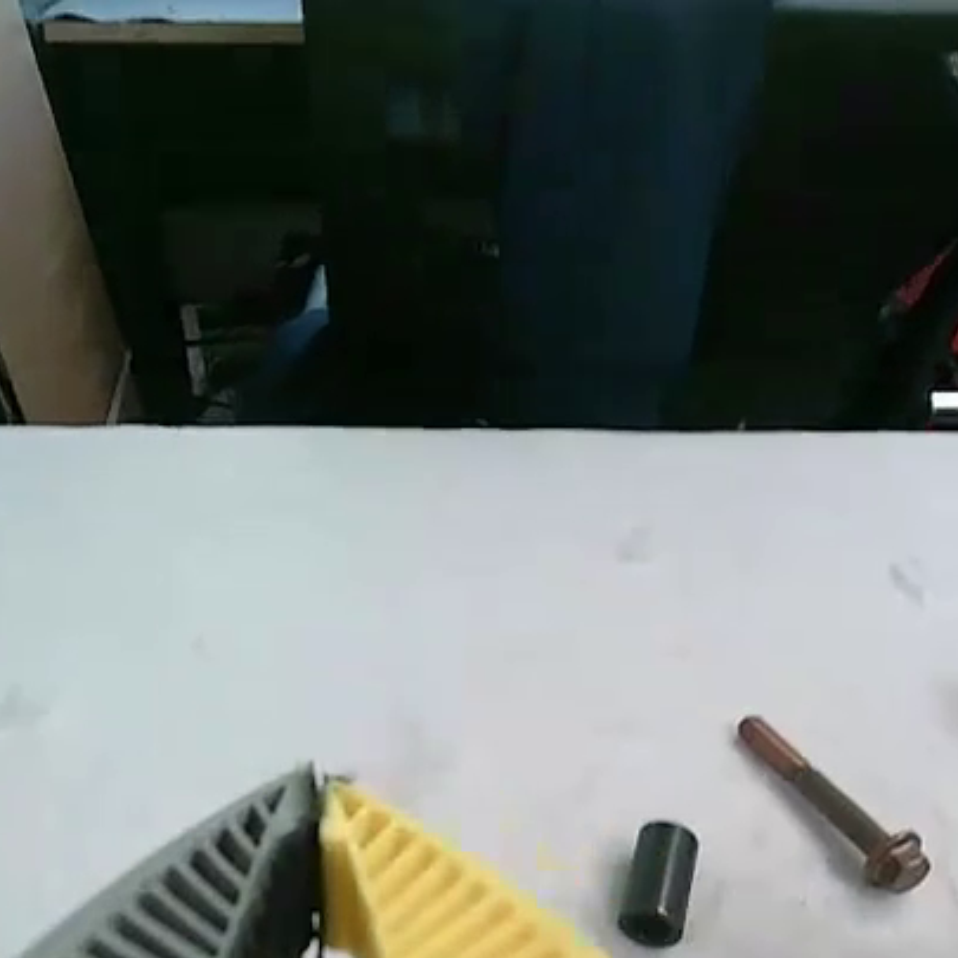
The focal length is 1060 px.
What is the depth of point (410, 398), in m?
0.719
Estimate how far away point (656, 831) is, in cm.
32.1
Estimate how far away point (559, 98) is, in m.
0.526
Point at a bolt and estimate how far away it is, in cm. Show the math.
Position in the image: (831, 800)
Endpoints: (765, 720), (917, 886)
Size in pixels = sqrt((917 - 765)^2 + (886 - 720)^2) = 225 px
Real size: about 7.1 cm
Depth = focal length * real size / size in pixels = 1060 * 7.1 / 225 = 33.4 cm
